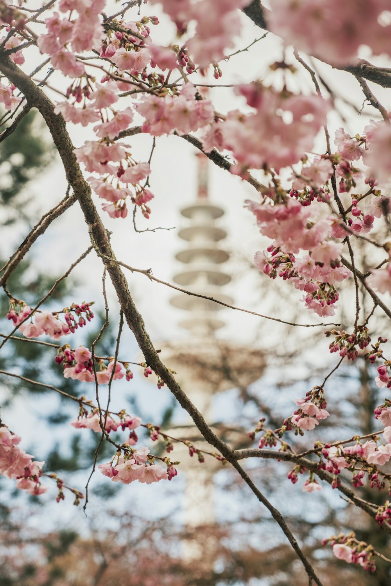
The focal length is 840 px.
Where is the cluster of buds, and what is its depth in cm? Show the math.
Location: (48, 319)
Opposite edges: (8, 318), (90, 319)
Apparent span = √((90 - 8)² + (319 - 318)²) = 82 px
Real span ≈ 13.1 cm
Distance from the camera = focal length · real span / apparent span = 840 · 13.1 / 82 = 134.2 cm
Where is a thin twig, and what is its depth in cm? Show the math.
Location: (212, 299)
Opposite edges: (101, 255), (337, 325)
Apparent span = √((337 - 101)² + (325 - 255)²) = 246 px
Real span ≈ 32.5 cm
Distance from the camera = focal length · real span / apparent span = 840 · 32.5 / 246 = 111.0 cm
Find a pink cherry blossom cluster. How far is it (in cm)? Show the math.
Location: (269, 129)
Opposite edges: (203, 146), (326, 111)
Apparent span = √((326 - 203)² + (146 - 111)²) = 128 px
Real span ≈ 12.3 cm
Distance from the camera = focal length · real span / apparent span = 840 · 12.3 / 128 = 80.7 cm
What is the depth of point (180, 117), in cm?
96.2
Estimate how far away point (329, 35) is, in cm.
74.4
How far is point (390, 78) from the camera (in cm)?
108.8
